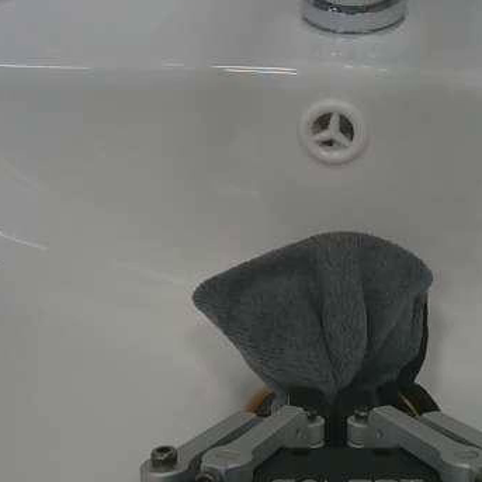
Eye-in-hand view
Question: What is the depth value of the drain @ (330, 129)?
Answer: I'd estimate 220 mm.

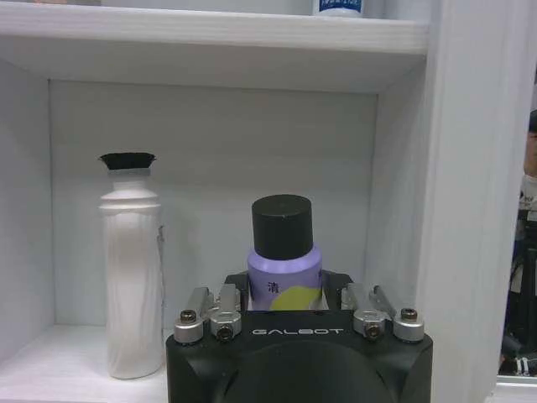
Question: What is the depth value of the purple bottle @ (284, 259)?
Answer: I'd estimate 189 mm.

